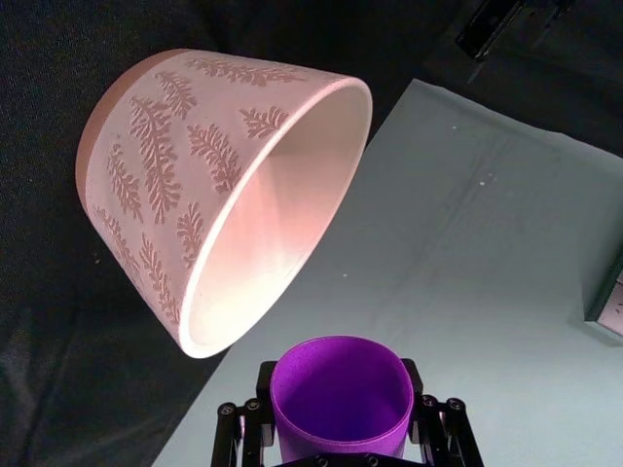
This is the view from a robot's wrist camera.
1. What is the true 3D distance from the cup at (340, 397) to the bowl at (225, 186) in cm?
10.6
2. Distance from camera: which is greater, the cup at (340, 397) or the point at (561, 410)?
point at (561, 410)
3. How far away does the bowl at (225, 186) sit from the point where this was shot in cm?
10.9
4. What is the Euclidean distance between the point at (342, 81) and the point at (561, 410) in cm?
80.1
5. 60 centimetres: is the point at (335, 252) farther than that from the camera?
Yep.
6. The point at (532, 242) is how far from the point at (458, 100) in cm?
34.5
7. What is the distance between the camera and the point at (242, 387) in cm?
75.9
